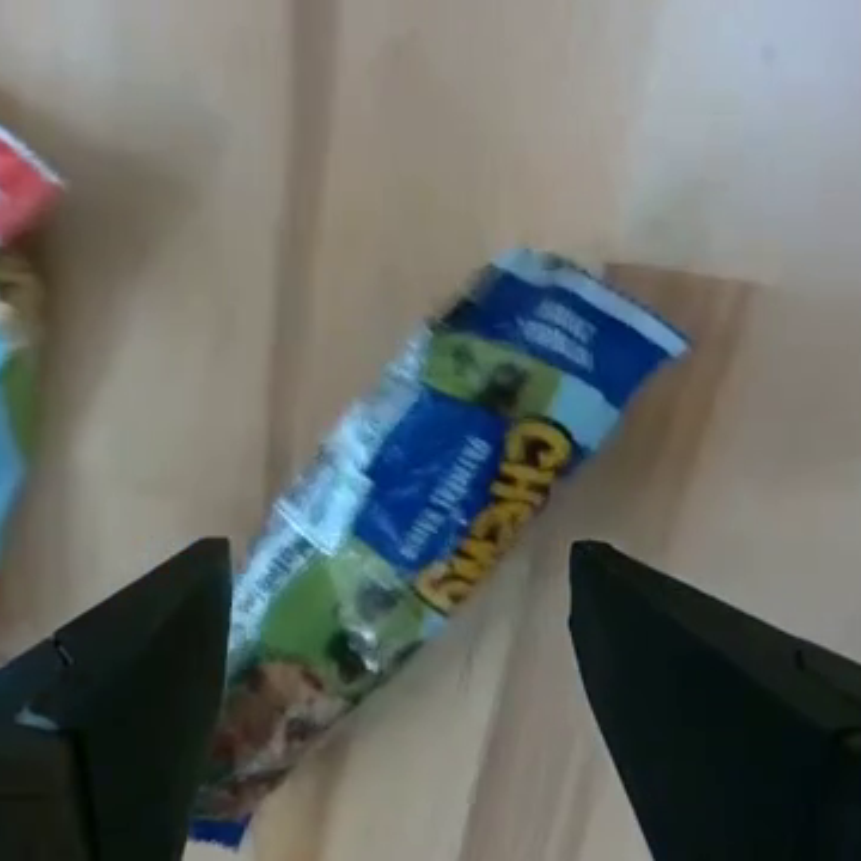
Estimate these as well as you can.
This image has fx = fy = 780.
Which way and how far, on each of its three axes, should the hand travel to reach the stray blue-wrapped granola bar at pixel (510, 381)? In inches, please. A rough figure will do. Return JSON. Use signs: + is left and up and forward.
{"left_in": -1, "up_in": 1, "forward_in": 0}
